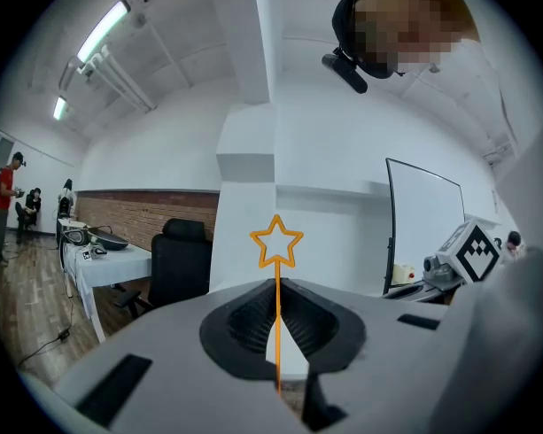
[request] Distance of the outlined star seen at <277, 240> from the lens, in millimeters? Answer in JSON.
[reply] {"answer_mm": 1016}
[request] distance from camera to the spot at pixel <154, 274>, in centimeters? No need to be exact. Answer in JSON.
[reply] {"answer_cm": 77}
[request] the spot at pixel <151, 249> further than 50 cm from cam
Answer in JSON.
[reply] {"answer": true}
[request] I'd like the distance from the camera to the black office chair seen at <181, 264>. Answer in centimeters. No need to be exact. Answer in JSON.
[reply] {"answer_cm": 87}
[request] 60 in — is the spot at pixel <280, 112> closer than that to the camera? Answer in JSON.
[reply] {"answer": true}
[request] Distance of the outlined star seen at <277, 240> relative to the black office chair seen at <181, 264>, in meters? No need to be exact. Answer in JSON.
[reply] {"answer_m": 0.76}
